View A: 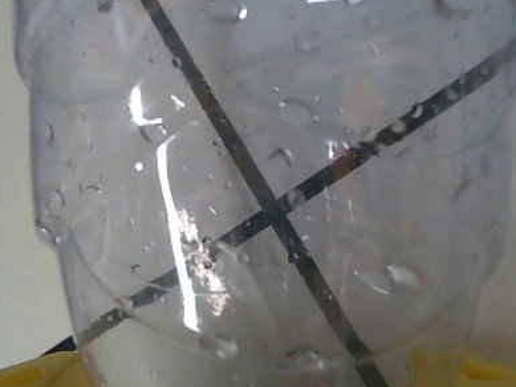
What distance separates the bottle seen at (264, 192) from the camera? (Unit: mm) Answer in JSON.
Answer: {"result_mm": 113}
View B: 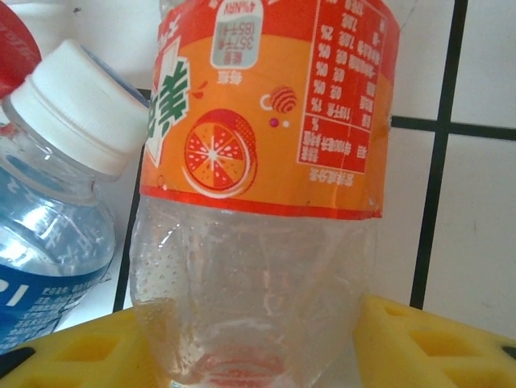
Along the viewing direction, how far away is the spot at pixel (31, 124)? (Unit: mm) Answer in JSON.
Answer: {"result_mm": 73}
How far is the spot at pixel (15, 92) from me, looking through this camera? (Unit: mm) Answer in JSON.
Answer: {"result_mm": 75}
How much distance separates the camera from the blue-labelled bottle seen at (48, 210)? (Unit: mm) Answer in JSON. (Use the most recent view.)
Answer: {"result_mm": 76}
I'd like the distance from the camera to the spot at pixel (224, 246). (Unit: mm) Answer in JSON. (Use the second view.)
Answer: {"result_mm": 66}
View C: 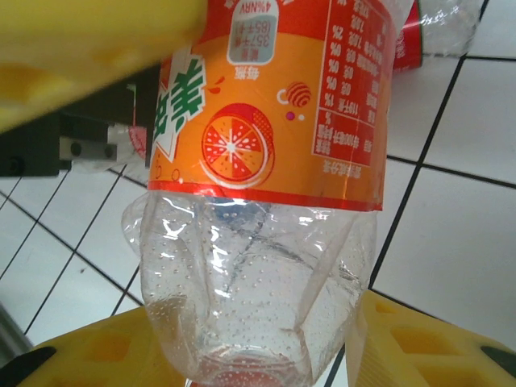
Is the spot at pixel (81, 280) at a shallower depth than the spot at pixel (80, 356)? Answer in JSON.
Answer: {"result": false}
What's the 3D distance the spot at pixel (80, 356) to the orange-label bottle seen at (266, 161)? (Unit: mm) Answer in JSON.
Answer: {"result_mm": 52}
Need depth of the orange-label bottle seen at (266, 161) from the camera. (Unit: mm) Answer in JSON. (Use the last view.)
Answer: {"result_mm": 59}
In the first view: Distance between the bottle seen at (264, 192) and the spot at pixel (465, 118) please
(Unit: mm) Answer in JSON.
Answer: {"result_mm": 43}
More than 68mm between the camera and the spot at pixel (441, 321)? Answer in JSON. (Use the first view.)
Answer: {"result": true}
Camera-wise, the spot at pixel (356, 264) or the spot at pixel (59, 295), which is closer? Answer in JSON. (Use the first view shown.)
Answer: {"result": "spot at pixel (356, 264)"}
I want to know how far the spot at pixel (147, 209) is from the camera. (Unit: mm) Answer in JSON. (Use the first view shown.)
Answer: {"result_mm": 113}
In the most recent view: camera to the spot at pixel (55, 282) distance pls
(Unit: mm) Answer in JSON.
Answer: {"result_mm": 350}
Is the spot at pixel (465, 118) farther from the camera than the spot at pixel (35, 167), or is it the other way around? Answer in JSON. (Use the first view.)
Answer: {"result": "spot at pixel (35, 167)"}
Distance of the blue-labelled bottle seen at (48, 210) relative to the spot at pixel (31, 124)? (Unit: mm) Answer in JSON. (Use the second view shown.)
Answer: {"result_mm": 20}
